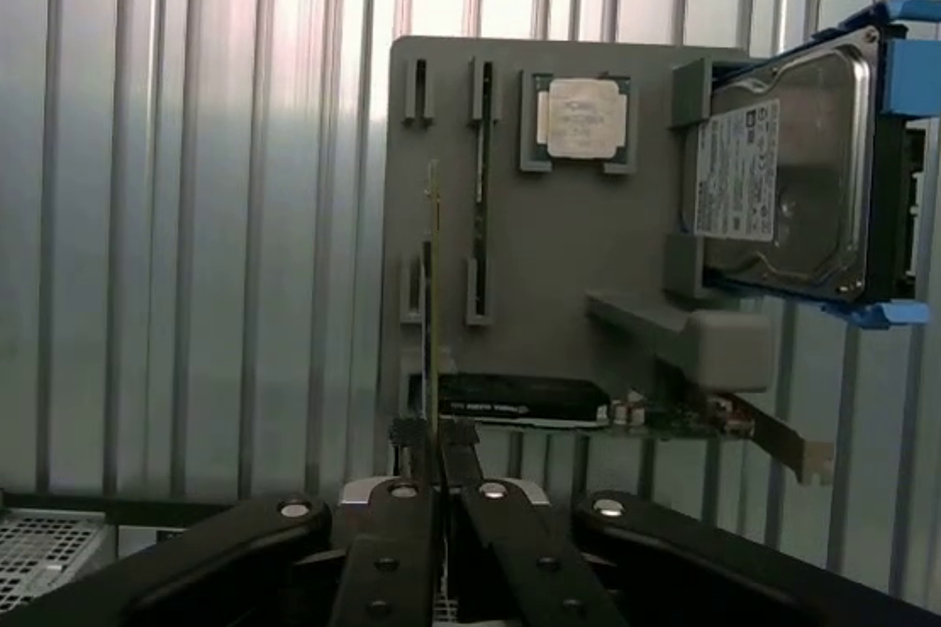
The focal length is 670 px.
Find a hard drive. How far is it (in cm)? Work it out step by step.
Pixel: (797, 183)
Endpoints: (797, 295), (808, 48)
Span in pixels = √((808 − 797)² + (295 − 48)²) = 247 px
Physical span ≈ 10.2 cm
Depth = focal length × physical span / span in pixels = 670 × 10.2 / 247 = 27.7 cm
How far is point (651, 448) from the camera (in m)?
0.397
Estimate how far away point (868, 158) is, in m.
0.237
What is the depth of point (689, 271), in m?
0.354
